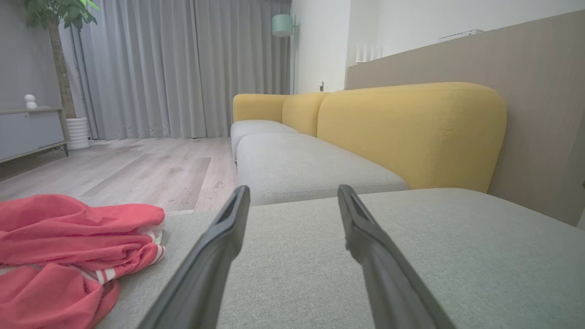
What's the camera's distance to the spot at (x=299, y=136) in m? Just the number.
Answer:
1.48
Guess how far the spot at (x=184, y=108) is from the lens. Give it in m. Just the number.
Answer:
3.33
depth of the spot at (x=323, y=166)
Give it in m. Just the number.
Answer:
0.81
What is the direct line distance between the spot at (x=142, y=192) and the spot at (x=341, y=92) in m? Just the number.
Answer:
1.46
How far away from the viewer does the spot at (x=302, y=70) sit in m? Just the number.
Answer:
2.96
How far does the spot at (x=320, y=55) lie from the point of view of this shot in m? Just the number.
Answer:
2.39
Find out if the spot at (x=341, y=92) is farther than 3m from the camera
Answer yes or no.
Answer:
no
